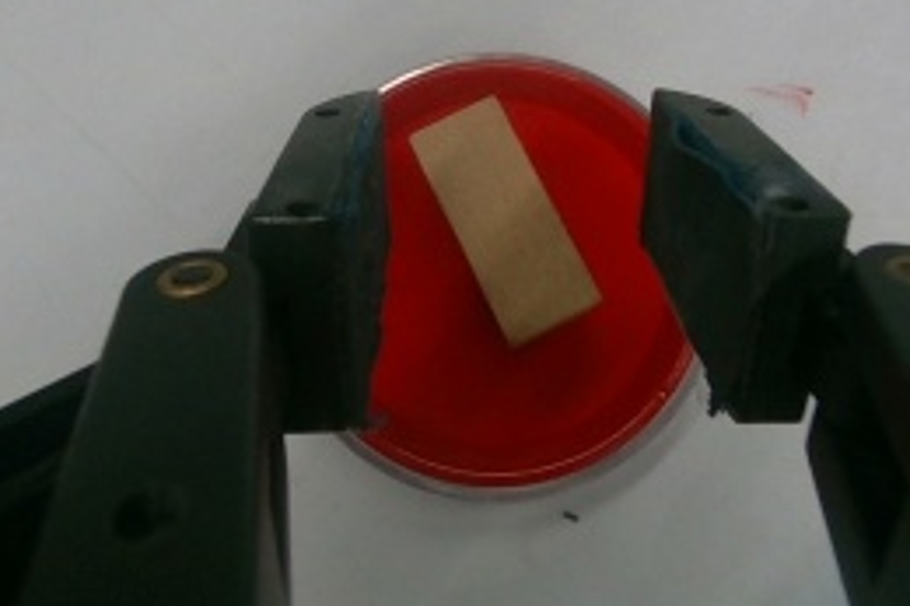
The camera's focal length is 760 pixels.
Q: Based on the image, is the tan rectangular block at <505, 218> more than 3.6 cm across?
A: no
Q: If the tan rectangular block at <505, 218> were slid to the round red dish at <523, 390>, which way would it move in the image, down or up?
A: down
